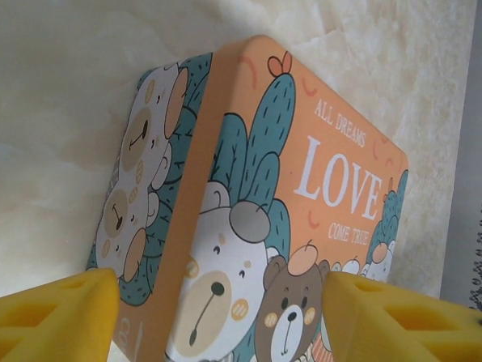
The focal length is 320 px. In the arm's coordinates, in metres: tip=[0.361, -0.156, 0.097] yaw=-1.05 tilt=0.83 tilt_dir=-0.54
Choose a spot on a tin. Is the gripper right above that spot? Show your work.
Tin: at (288, 184)
Spot straight below the gripper: (202, 278)
Gap right in the picture ≈ 0.041 m
Gap up in the picture ≈ 0.026 m
Picture right, in the arm's axes = (cos(yaw), sin(yaw)) = (cos(-1.05), sin(-1.05)) = (0.498, -0.867)
Picture up, in the arm's axes = (-sin(yaw), cos(yaw)) = (0.867, 0.498)
Move = gap right × picture right + gap up × picture up = 0.041 × (0.498, -0.867) + 0.026 × (0.867, 0.498) = (0.043, -0.023) m
New position = tip + move = (0.361, -0.156) + (0.043, -0.023) = (0.404, -0.179) m
Length of the move = √(0.043² + (-0.023)²) = 0.049 m
Lined up (within 0.02 m)? 0.049 ≥ 0.02, so no
